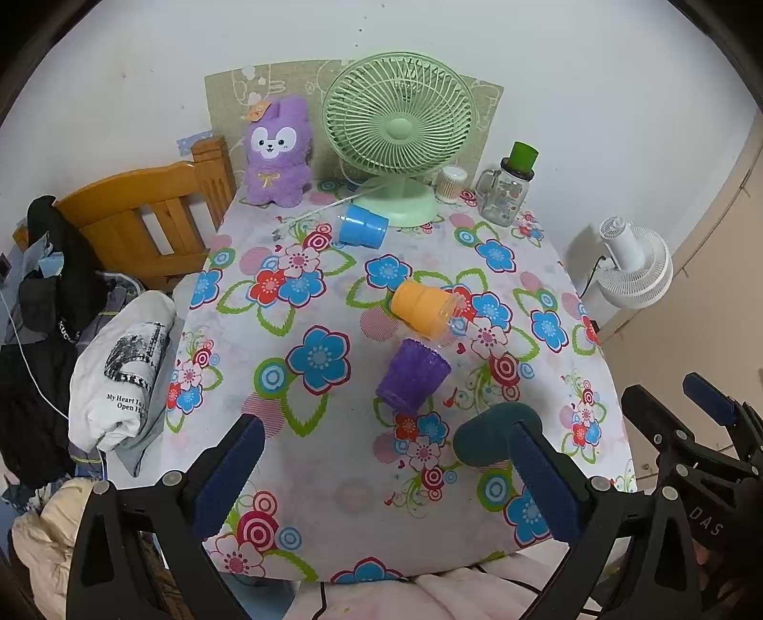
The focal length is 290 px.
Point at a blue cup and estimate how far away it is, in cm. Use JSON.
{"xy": [361, 227], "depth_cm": 44.9}
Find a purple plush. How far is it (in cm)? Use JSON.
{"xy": [276, 143], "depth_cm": 43.1}
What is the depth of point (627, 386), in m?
1.10
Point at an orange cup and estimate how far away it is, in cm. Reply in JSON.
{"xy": [427, 308], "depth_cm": 37.3}
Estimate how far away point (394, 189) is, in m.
0.53
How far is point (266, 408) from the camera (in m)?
0.34
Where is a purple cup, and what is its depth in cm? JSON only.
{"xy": [417, 371], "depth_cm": 31.8}
